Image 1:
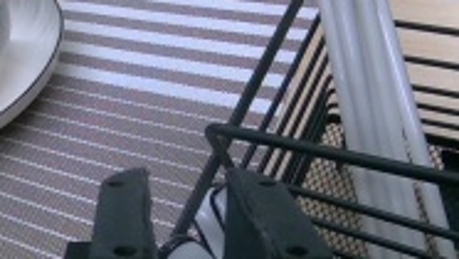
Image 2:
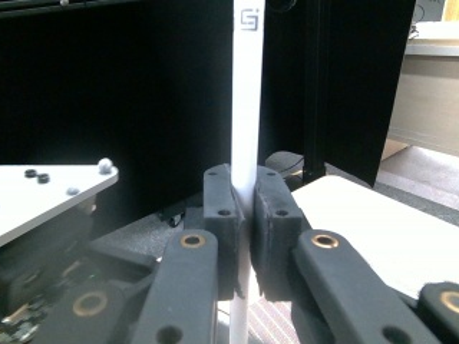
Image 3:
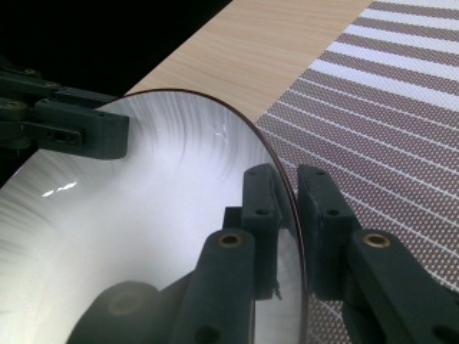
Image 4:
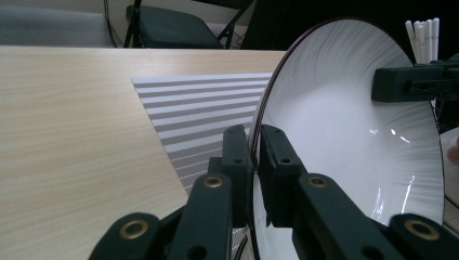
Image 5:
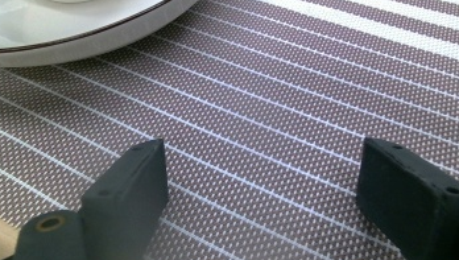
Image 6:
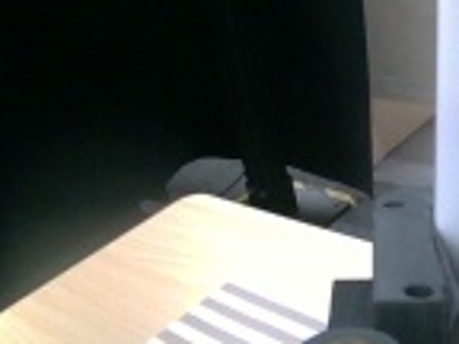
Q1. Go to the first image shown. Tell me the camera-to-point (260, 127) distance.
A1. about 30.6 centimeters

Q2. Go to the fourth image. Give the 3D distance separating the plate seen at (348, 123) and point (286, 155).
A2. about 11.7 centimeters

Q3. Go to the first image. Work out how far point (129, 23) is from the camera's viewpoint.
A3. about 40.1 centimeters

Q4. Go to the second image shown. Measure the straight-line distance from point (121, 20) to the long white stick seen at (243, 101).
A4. about 112.3 centimeters

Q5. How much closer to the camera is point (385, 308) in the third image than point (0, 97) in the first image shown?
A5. 30.0 centimeters

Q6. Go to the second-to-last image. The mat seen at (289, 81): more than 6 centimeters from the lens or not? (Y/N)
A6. Y

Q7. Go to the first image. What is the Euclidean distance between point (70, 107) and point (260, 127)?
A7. about 12.9 centimeters

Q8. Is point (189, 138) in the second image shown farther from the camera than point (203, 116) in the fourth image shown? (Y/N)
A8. Y

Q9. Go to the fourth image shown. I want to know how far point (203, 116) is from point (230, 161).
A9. about 27.0 centimeters

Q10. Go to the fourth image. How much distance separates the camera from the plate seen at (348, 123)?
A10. about 17.6 centimeters

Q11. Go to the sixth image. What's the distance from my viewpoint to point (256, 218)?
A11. about 68.8 centimeters

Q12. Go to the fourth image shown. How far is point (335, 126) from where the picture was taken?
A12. about 17.2 centimeters

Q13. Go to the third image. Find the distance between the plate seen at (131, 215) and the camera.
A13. about 18.2 centimeters

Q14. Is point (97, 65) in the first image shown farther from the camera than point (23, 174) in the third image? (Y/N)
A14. Y

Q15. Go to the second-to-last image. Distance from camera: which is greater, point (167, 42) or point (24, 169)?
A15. point (167, 42)

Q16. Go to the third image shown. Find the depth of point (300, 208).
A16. about 9.3 centimeters

